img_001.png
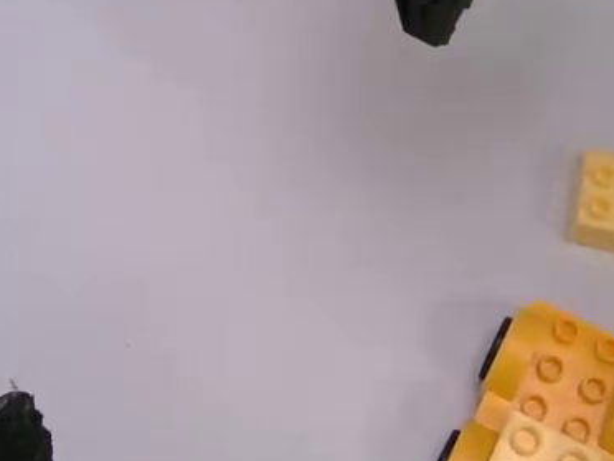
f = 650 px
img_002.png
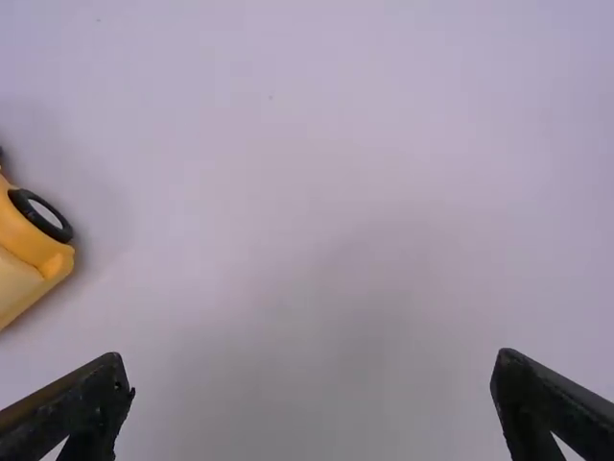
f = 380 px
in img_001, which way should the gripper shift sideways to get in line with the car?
right
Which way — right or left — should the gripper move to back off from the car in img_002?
right
